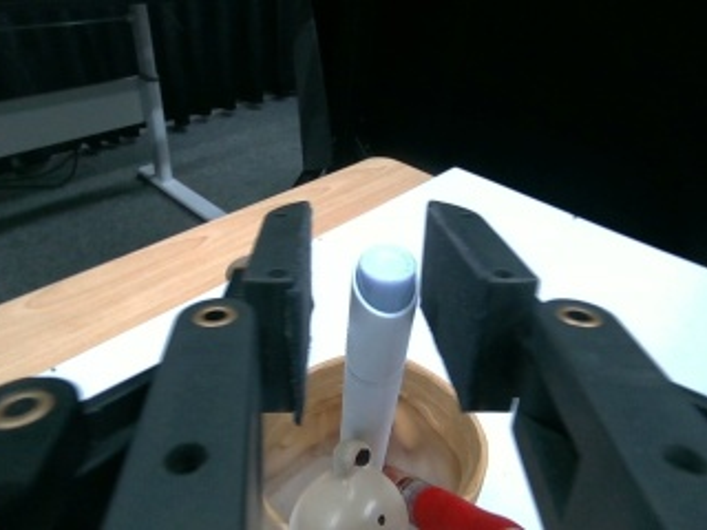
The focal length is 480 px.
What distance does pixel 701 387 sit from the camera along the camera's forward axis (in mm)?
280

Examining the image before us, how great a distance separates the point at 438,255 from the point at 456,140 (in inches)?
39.68

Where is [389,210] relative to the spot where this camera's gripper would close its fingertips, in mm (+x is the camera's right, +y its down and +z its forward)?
(31, -42, 310)

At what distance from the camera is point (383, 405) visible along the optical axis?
0.103 meters

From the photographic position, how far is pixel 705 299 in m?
0.350

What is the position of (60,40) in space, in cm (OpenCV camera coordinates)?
(-103.2, -79.1, 163.5)

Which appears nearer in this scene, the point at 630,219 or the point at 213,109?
the point at 630,219

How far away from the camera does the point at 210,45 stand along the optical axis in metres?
2.138

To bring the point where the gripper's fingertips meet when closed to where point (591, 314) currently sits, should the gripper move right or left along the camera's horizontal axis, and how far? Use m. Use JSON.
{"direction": "right", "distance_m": 0.036}

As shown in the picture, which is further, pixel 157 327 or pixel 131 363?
pixel 157 327

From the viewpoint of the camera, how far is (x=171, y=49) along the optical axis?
6.583 feet

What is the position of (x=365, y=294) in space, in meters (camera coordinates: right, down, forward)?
(0.002, 0.005, 0.080)

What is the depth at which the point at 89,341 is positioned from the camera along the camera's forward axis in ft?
0.956

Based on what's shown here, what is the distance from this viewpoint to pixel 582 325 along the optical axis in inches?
2.84

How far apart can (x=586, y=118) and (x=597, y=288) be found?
0.542 metres

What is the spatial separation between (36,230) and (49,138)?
295mm

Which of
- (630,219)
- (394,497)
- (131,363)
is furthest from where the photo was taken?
(630,219)

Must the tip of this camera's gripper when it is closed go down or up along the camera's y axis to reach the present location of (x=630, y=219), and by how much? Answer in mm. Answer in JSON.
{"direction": "up", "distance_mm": 67}

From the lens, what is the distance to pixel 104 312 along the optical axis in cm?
31.3

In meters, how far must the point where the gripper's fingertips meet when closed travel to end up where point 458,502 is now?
0.063

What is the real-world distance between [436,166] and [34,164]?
158.2 cm

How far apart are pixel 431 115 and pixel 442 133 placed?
5.3 cm

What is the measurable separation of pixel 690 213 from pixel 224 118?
6.939 ft

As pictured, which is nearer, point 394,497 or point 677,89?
point 394,497

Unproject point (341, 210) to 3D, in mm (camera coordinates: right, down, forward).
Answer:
(-12, -50, 443)

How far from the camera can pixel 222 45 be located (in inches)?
85.67

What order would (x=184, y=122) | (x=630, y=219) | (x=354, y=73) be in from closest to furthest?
(x=630, y=219), (x=354, y=73), (x=184, y=122)
